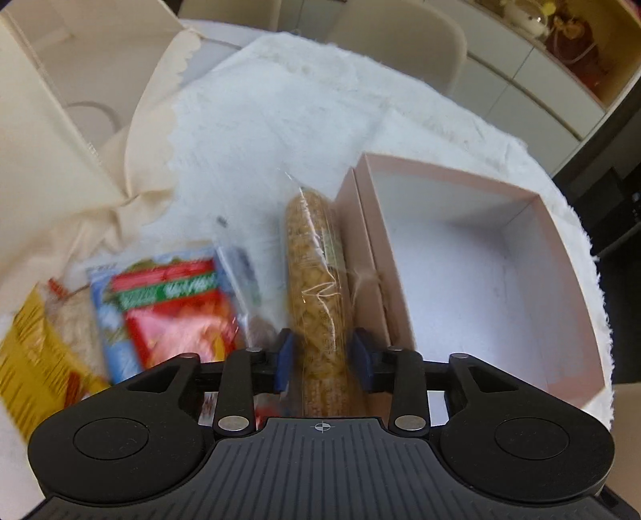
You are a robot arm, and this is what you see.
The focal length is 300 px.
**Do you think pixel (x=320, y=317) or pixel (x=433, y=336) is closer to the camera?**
Looks like pixel (x=320, y=317).

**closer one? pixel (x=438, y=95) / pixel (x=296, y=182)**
That's pixel (x=296, y=182).

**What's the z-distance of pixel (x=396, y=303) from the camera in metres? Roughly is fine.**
Close to 0.14 meters.

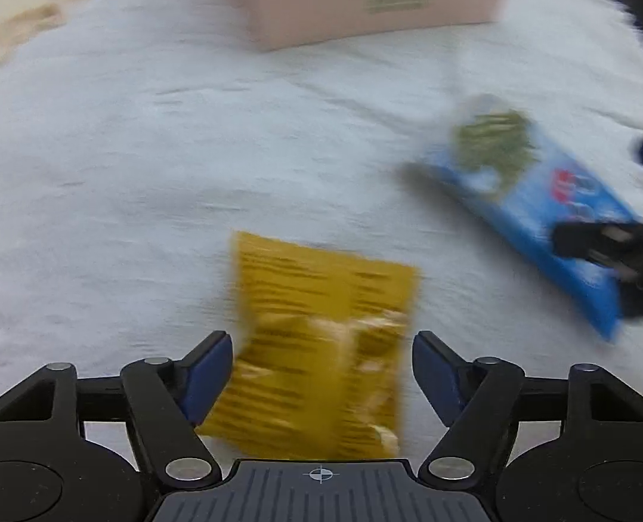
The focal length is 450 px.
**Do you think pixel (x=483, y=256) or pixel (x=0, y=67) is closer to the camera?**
Looks like pixel (x=483, y=256).

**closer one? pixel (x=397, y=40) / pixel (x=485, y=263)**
That's pixel (x=485, y=263).

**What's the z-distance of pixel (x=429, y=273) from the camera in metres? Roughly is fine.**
Close to 0.21 meters.

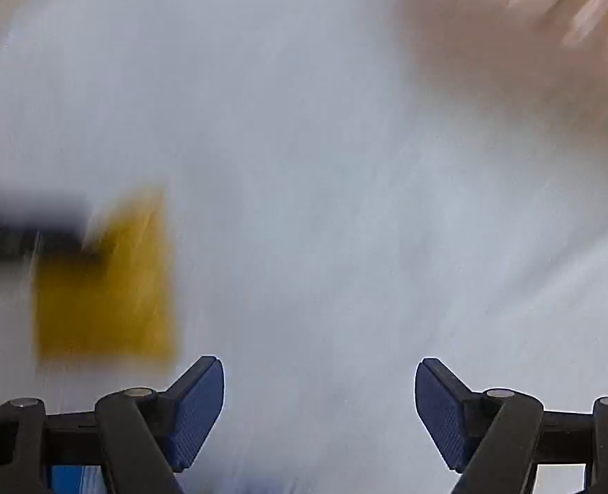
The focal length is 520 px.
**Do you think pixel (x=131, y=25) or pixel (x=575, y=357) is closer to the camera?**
Looks like pixel (x=575, y=357).

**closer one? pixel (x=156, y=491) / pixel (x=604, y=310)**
That's pixel (x=156, y=491).

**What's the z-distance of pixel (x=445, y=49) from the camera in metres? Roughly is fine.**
Close to 0.23 meters.

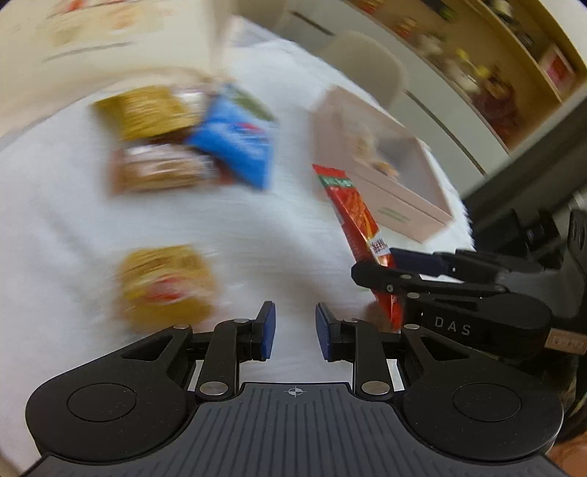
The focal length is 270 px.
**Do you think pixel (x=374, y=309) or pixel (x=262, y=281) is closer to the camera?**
Looks like pixel (x=262, y=281).

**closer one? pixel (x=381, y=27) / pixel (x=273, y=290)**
That's pixel (x=273, y=290).

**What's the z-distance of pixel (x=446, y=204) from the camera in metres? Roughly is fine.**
Close to 0.36 meters.

